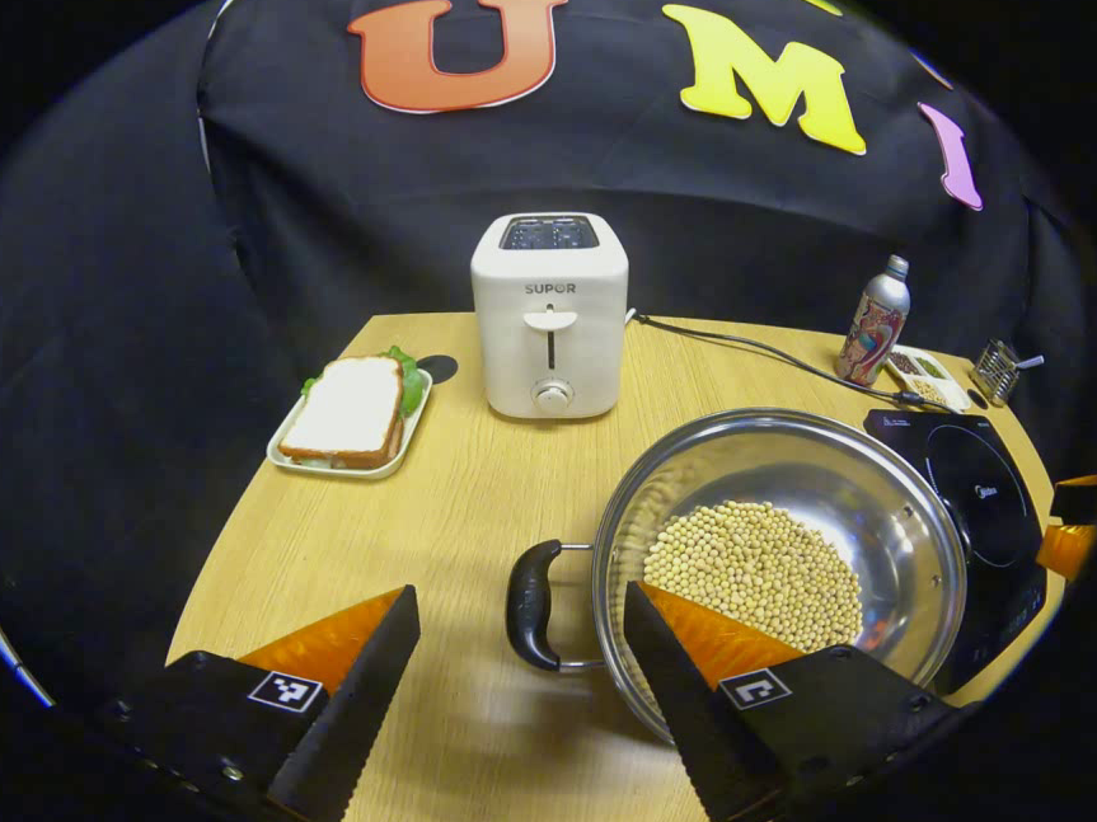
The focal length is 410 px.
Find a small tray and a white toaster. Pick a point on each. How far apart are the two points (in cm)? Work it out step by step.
Small tray: at (280, 460), depth ~ 30.8 cm
White toaster: at (551, 261), depth ~ 27.6 cm
Gap in the image plane ~ 29.1 cm
Depth gap = 30.8 - 27.6 = 3.2 cm
Straight-line distance = sqrt(gap in the image plane**2 + depth gap**2) = sqrt(29.1**2 + 3.2**2) = 29.3 cm
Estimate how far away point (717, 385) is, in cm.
39.6
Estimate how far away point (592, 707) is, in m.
0.176
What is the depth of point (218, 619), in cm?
20.3
